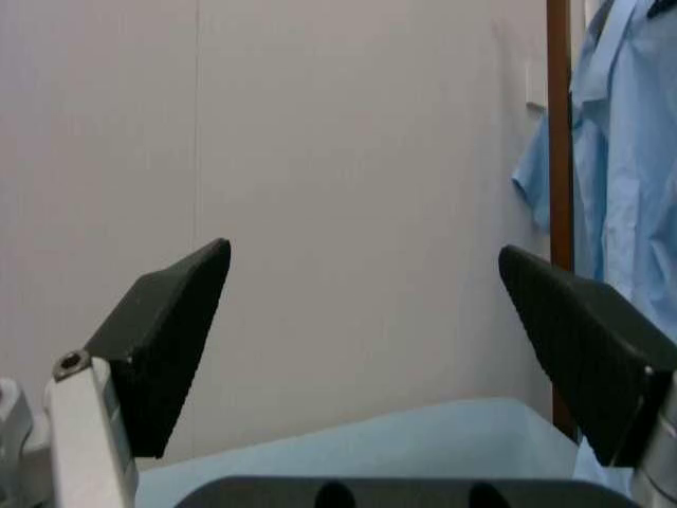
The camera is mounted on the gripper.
Input: What's the range from the camera to the point at (109, 98)? Reply in plain English.
Output: Roughly 17.4 in.
Input: Which is further off, the point at (305, 39) or the point at (20, 167)? Reply in plain English.
Output: The more distant is the point at (305, 39).
Input: Distance of the point at (298, 126) from the lens? Reply in plain English.
Output: I'd estimate 22.6 in.
Input: What's the depth to the point at (254, 250)? Reply in plain English.
Output: Somewhere near 21.2 in.
Input: Give the 3D distance separating the point at (20, 167) and the point at (254, 250). Reply in plain English.
Output: Just about 11.3 in.
Input: Let me know whether the point at (185, 181) is farther from the camera than 40 in.
Output: no
Input: What's the camera depth reading for the point at (181, 46)? Reply in plain English.
Output: I'd say 18.9 in.
